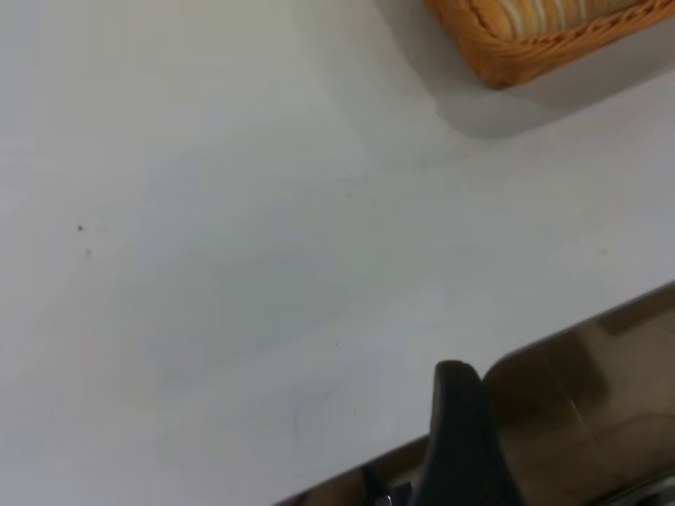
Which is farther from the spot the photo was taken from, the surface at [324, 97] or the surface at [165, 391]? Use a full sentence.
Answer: Between the surface at [324, 97] and the surface at [165, 391], the greater distance from the camera belongs to the surface at [324, 97].
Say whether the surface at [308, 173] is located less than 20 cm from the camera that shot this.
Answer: nope
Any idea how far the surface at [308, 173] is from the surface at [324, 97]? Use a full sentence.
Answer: The real-world distance between the surface at [308, 173] and the surface at [324, 97] is approximately 6.5 cm.
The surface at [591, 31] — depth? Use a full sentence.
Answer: The camera is separated from the surface at [591, 31] by 38.9 cm.
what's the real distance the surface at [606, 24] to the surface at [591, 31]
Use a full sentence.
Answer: Measured in 3D, the distance from the surface at [606, 24] to the surface at [591, 31] is 1.1 cm.
